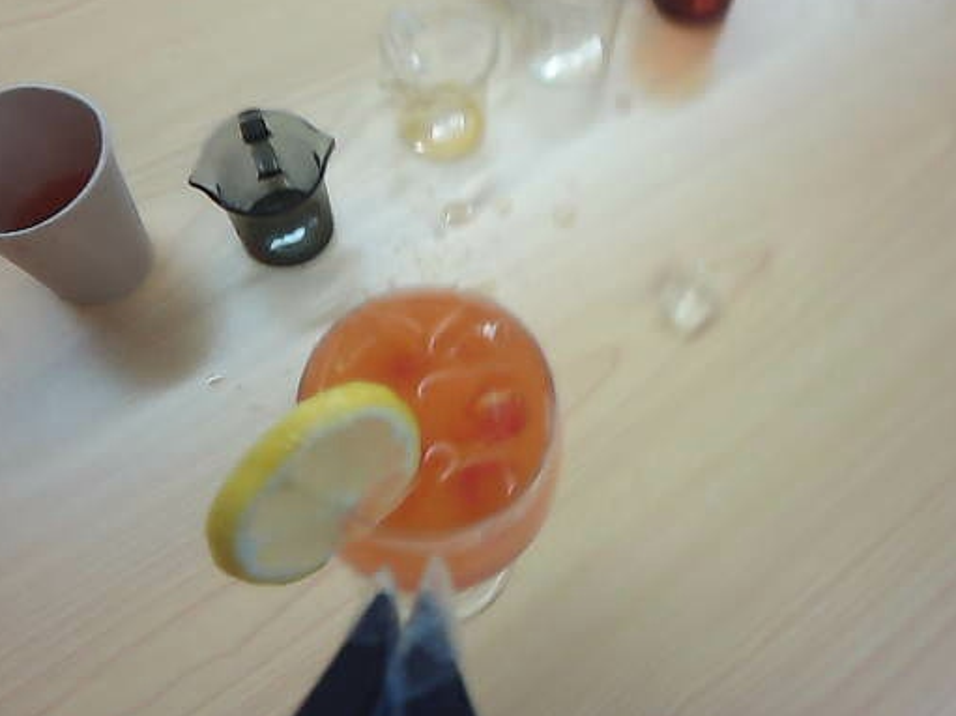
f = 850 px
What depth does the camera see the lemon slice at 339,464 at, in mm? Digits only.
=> 189
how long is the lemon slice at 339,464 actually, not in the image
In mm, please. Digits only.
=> 53
